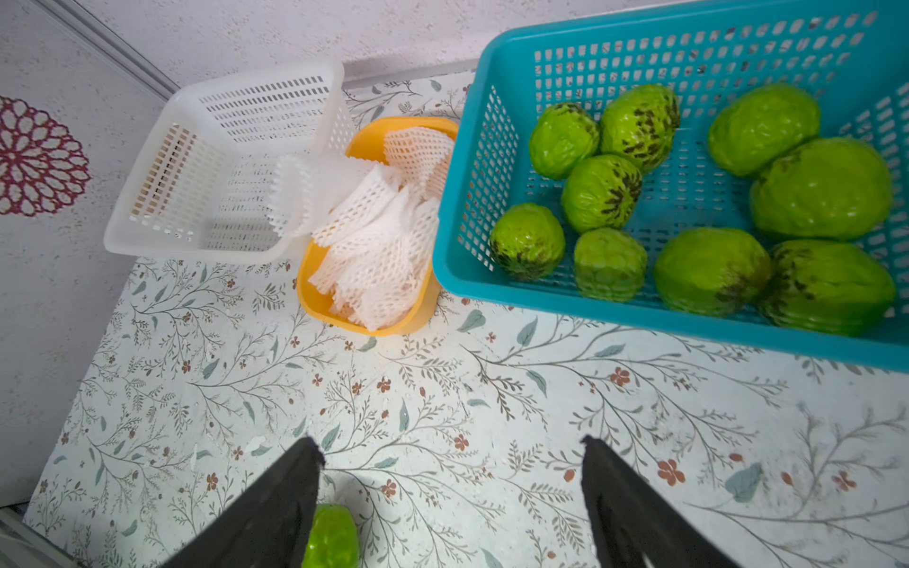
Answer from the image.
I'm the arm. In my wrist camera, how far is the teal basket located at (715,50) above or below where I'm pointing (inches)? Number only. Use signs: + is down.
-5.2

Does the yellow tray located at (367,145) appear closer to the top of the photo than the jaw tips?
yes

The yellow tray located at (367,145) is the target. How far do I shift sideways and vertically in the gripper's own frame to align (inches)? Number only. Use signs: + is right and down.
(-4.5, -1.9)

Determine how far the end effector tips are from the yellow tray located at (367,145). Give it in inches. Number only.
15.9

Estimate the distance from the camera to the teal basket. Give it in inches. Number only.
11.1

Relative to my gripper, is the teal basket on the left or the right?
right

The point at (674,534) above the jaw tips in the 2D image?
no

